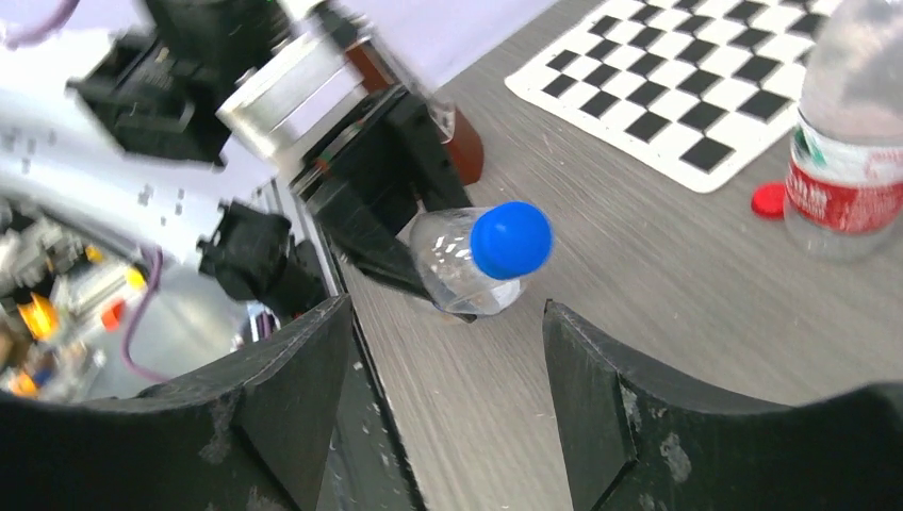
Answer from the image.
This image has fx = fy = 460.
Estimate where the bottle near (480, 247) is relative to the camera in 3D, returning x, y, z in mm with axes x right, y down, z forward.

10, -4, 180

